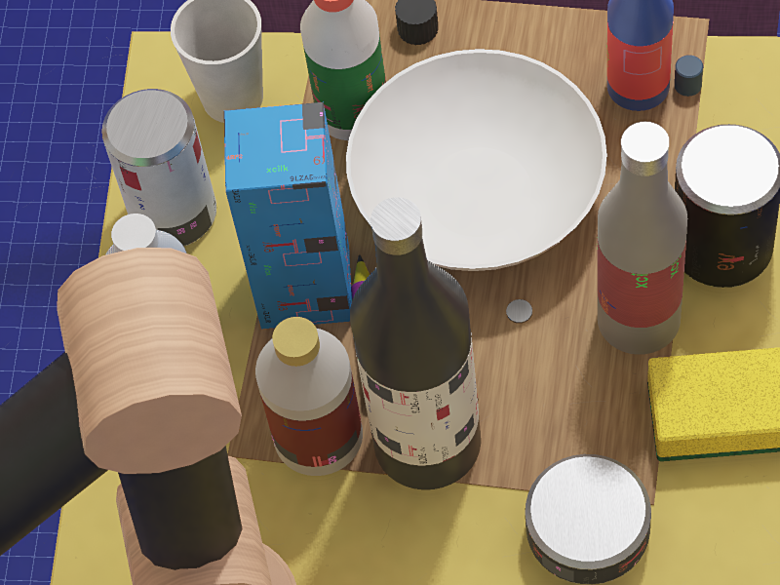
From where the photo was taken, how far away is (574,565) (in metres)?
1.535

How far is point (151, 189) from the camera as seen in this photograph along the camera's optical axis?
5.394ft

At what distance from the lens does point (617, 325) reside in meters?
1.618

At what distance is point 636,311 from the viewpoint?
5.219 ft

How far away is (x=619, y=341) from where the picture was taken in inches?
64.46

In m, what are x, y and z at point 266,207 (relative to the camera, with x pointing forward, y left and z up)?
(1.534, 0.082, 0.057)

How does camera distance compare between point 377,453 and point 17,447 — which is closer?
point 17,447

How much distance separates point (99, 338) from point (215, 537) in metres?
0.216

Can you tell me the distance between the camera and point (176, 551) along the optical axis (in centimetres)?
137.7

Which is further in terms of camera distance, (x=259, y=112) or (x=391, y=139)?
(x=391, y=139)

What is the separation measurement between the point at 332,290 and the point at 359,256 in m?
0.063

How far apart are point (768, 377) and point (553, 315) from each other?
0.168m

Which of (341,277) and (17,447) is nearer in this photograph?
(17,447)

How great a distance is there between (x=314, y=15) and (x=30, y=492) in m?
0.530

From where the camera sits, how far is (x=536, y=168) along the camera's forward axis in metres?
1.723

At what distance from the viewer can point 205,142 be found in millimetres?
1766

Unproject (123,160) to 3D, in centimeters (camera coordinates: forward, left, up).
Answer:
(162.0, 18.8, 9.3)
